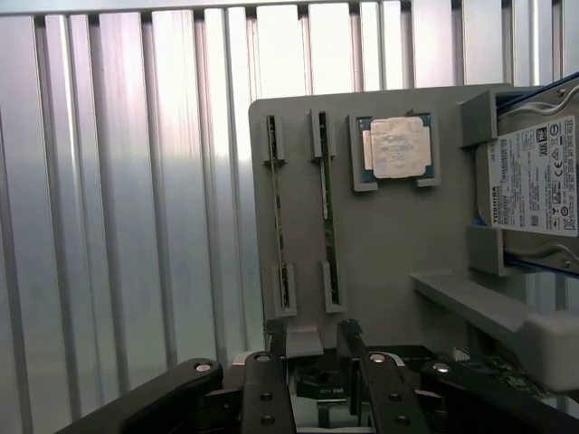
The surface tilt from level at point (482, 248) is 88°.
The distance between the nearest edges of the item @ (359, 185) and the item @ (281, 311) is 71 mm.
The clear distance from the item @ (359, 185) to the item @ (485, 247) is 40 mm.
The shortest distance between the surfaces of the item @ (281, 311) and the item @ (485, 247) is 134 mm.
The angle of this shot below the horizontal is 88°.
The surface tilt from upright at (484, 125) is 3°.
